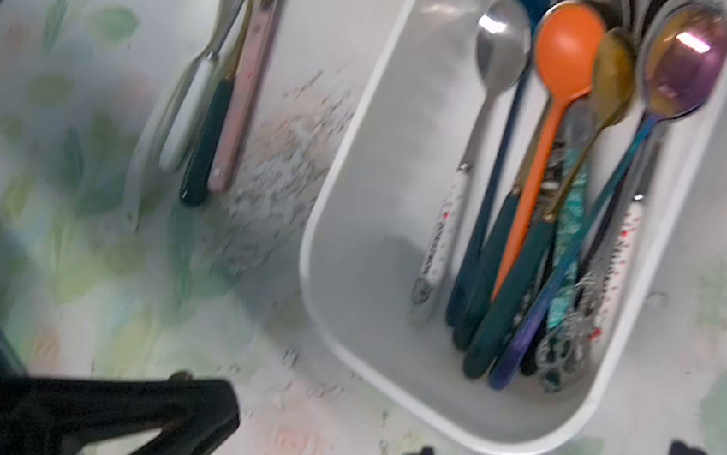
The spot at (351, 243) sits 341 mm from the camera.
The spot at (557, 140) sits 297 mm from the camera.
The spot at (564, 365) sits 286 mm from the camera.
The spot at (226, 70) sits 438 mm from the camera.
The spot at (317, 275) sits 319 mm from the camera.
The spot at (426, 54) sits 322 mm from the camera.
